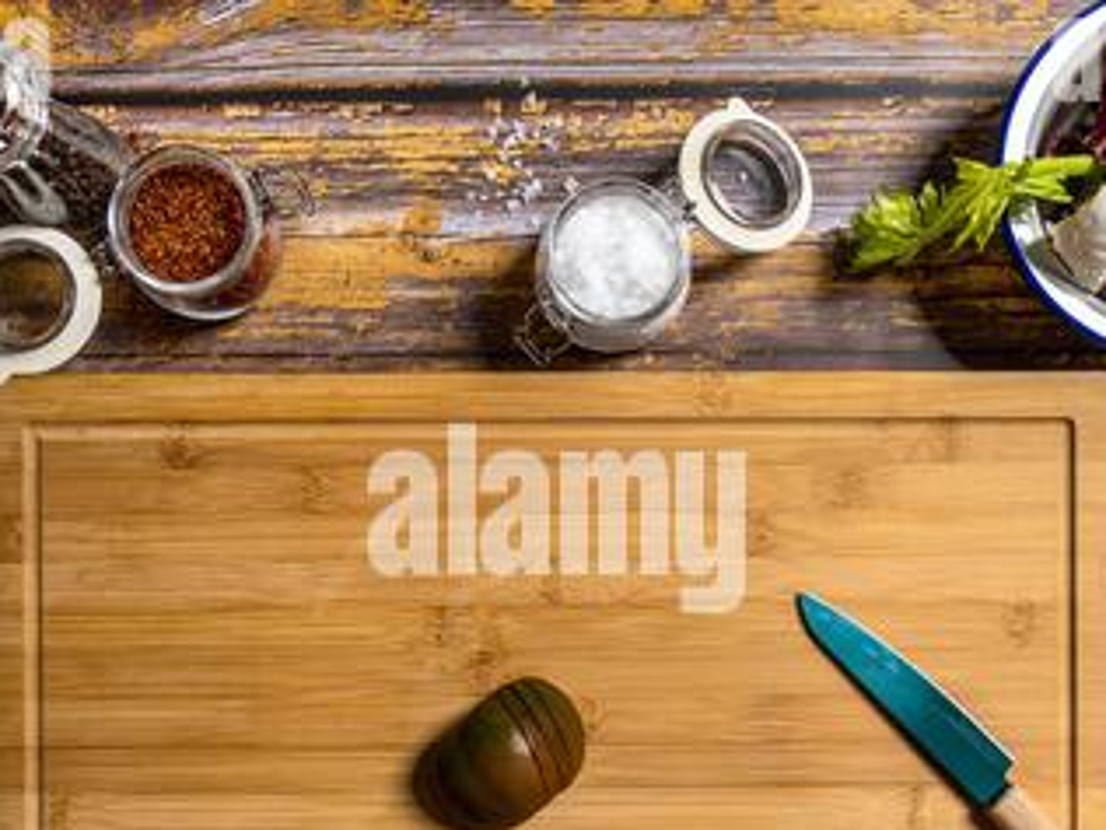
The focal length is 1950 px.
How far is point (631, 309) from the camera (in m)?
0.807
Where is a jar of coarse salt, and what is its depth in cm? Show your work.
Location: (652, 236)
Endpoints: (516, 337), (796, 141)
Size in pixels = √((796 - 516)² + (337 - 141)²) = 342 px
Real size ≈ 14.2 cm
Distance = focal length × real size / size in pixels = 1950 × 14.2 / 342 = 81.0 cm
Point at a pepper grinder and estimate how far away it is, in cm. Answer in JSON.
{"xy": [12, 131], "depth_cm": 80.5}
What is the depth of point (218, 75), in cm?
85.8
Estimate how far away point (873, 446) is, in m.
0.833
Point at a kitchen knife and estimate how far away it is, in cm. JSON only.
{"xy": [999, 793], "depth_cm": 82.4}
